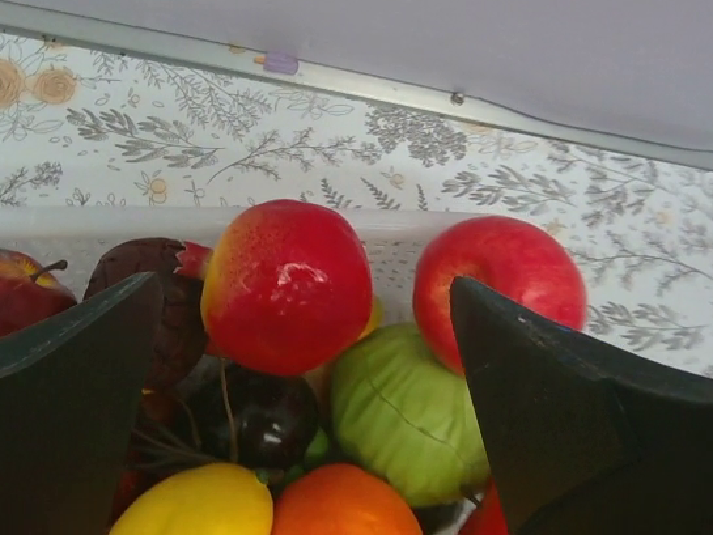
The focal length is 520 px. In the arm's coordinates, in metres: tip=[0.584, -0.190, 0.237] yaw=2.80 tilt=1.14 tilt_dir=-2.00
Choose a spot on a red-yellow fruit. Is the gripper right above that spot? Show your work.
Red-yellow fruit: at (285, 284)
Where the gripper would land: (283, 304)
Offset right in the image ≈ 0.001 m
Offset up in the image ≈ 0.007 m
Image right, in the arm's axes = (cos(yaw), sin(yaw)) = (cos(2.80), sin(2.80)) = (-0.942, 0.335)
Image up, in the arm's axes = (-sin(yaw), cos(yaw)) = (-0.335, -0.942)
Move = offset right × image right + offset up × image up = 0.001 × (-0.942, 0.335) + 0.007 × (-0.335, -0.942) = (-0.003, -0.006) m
Goal = tip + move = (0.584, -0.190) + (-0.003, -0.006) = (0.581, -0.196) m
Length of the move = √((-0.003)² + (-0.006)²) = 0.007 m
Lined up (within 0.02 m)? 0.007 < 0.02, so yes
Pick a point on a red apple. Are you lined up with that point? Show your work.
Red apple: at (495, 274)
Where the gripper would land: (283, 304)
Offset right in the image ≈ 0.091 m
Offset up in the image ≈ 0.014 m
Image right, in the arm's axes = (cos(yaw), sin(yaw)) = (cos(2.80), sin(2.80)) = (-0.942, 0.335)
Image up, in the arm's axes = (-sin(yaw), cos(yaw)) = (-0.335, -0.942)
Move = offset right × image right + offset up × image up = 0.091 × (-0.942, 0.335) + 0.014 × (-0.335, -0.942) = (-0.090, 0.017) m
Goal = tip + move = (0.584, -0.190) + (-0.090, 0.017) = (0.494, -0.173) m
Length of the move = √((-0.090)² + 0.017²) = 0.092 m
Lined up (within 0.02 m)? 0.092 ≥ 0.02, so no
